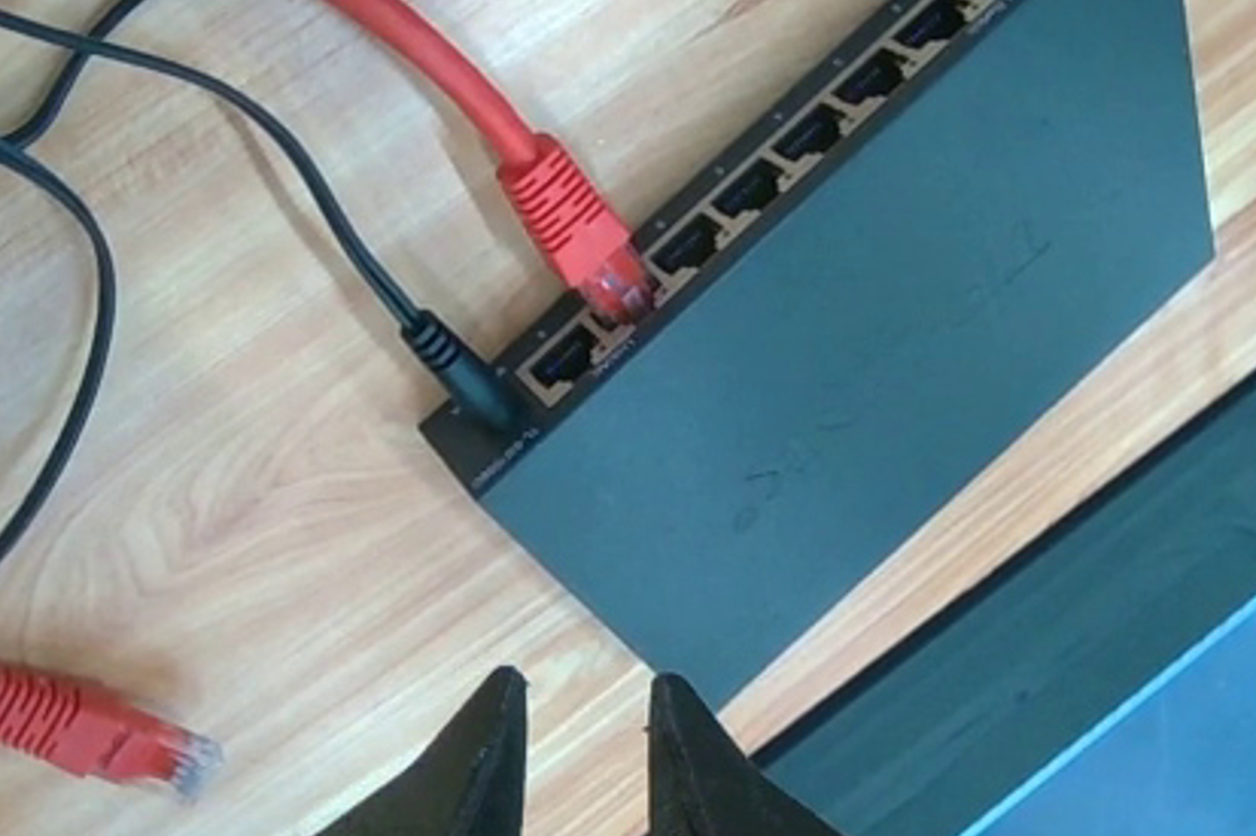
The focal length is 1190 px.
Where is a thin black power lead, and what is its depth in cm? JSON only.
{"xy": [454, 375], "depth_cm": 19.3}
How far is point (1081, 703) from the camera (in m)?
0.422
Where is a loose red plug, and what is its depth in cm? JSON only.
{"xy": [71, 722], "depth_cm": 20.1}
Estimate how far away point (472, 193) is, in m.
0.196
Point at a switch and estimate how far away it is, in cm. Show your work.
Position in the image: (895, 287)
Edges: (560, 578), (1182, 6)
Apparent size = sqrt((1182 - 560)**2 + (578 - 6)**2) = 845 px
Real size ~ 15.7 cm
Distance = focal length * real size / apparent size = 1190 * 15.7 / 845 = 22.1 cm
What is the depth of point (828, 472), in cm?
24.3
